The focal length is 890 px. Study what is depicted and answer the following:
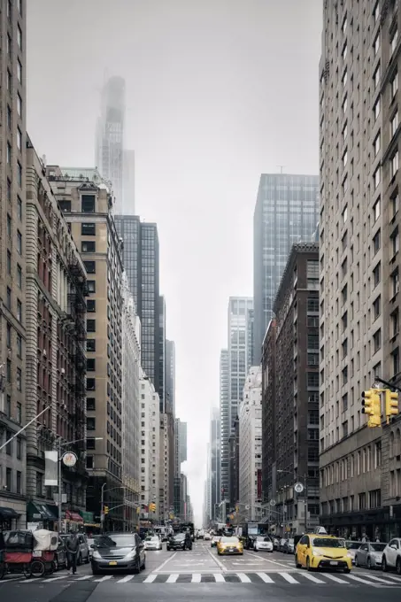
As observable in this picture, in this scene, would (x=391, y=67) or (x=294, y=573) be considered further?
(x=391, y=67)

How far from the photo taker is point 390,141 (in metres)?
71.9

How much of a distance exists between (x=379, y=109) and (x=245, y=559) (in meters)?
39.9

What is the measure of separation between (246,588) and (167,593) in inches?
140

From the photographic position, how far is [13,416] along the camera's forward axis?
6650 cm

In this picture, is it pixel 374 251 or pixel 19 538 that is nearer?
pixel 19 538

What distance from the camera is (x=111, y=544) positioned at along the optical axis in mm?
39406

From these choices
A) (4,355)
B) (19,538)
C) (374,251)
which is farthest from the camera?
(374,251)

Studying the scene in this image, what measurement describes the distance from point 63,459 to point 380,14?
4596 cm

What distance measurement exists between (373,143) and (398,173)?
11464 mm

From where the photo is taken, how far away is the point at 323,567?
4172 cm

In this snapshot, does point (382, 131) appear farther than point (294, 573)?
Yes

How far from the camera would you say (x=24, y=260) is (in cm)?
7262

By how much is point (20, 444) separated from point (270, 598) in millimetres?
47475

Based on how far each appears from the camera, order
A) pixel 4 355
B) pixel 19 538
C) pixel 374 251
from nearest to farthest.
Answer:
pixel 19 538, pixel 4 355, pixel 374 251

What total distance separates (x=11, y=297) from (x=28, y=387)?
8.78 meters

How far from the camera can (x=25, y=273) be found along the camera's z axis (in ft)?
238

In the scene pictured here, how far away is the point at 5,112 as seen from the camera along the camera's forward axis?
66.8 metres

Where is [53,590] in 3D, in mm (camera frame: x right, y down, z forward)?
(-4868, 9575, 29438)

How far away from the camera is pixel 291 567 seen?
150 feet

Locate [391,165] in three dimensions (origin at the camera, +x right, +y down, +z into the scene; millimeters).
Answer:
(15614, -11096, 72562)

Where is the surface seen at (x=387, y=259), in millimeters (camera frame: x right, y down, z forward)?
(15082, -3324, 71750)

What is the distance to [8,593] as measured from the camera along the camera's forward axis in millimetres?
28000
